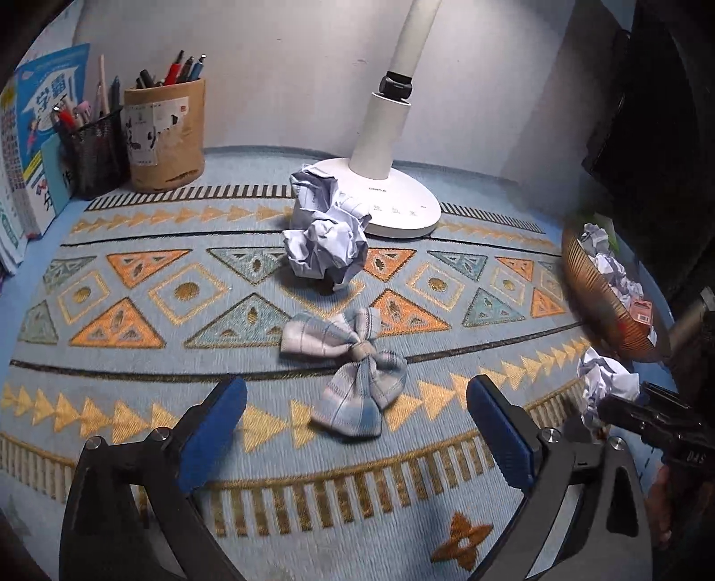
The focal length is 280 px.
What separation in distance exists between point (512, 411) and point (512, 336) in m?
0.167

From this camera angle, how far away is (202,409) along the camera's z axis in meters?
0.077

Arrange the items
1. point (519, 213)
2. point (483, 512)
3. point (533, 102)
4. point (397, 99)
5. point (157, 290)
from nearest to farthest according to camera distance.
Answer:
point (483, 512)
point (157, 290)
point (397, 99)
point (533, 102)
point (519, 213)

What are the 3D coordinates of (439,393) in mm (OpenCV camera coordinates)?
(55, 61, 165)

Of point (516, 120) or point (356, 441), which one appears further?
point (516, 120)

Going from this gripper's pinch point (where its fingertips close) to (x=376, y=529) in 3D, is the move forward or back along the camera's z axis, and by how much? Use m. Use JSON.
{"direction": "back", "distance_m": 0.028}

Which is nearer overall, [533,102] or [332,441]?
[332,441]

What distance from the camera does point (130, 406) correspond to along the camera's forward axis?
108 mm

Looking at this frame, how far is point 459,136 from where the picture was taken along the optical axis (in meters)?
0.354

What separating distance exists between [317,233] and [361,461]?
0.444 feet

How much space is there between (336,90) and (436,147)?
17.7 cm

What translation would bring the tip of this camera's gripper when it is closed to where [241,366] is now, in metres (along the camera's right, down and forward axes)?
(-0.065, 0.004, 0.016)

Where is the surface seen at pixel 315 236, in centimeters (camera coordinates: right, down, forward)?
(-2.4, -3.8, 16.7)

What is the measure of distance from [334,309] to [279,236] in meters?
0.087

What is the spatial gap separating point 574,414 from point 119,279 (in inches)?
15.81

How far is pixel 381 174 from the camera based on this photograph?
0.305 metres

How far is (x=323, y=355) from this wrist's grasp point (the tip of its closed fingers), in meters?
0.031

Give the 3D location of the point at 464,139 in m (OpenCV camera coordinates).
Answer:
(0.174, -0.252, 0.360)

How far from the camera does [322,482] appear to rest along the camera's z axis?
11.5cm

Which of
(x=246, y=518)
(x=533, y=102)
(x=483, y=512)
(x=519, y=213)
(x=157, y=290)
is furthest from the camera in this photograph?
(x=519, y=213)

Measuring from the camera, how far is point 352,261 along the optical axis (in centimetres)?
18.1

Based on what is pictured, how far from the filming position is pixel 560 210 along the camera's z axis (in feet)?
1.683

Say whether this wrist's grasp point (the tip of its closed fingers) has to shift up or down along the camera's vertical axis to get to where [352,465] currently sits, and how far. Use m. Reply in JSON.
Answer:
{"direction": "down", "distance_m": 0.052}

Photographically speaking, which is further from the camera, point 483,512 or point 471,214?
point 471,214

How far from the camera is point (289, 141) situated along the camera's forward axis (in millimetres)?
318

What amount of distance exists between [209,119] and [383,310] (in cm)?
31.9

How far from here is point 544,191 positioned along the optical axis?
0.462m
